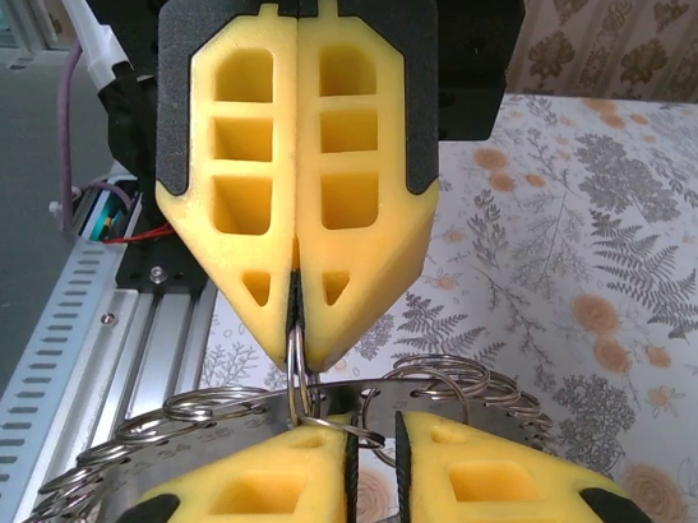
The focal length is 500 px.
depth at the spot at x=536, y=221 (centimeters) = 49
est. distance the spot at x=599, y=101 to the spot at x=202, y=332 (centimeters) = 59
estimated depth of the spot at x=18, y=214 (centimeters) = 47
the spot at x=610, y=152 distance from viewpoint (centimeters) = 57
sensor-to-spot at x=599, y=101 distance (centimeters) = 65
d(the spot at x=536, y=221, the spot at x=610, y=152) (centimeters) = 17
